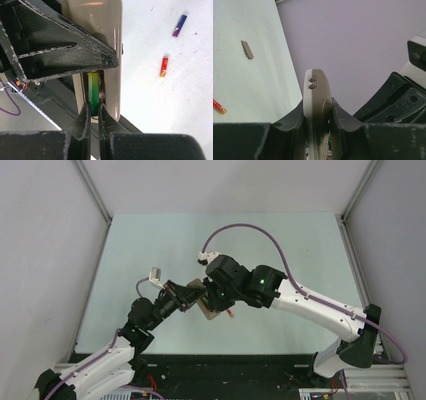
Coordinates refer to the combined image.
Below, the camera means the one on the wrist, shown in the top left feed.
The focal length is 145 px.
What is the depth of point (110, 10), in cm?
10.6
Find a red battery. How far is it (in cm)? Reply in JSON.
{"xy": [164, 67], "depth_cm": 32.3}
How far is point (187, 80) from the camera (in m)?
0.33
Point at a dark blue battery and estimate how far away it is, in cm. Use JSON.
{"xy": [179, 26], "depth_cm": 29.8}
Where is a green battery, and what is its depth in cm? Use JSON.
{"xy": [93, 92], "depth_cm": 13.8}
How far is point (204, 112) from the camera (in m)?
0.33
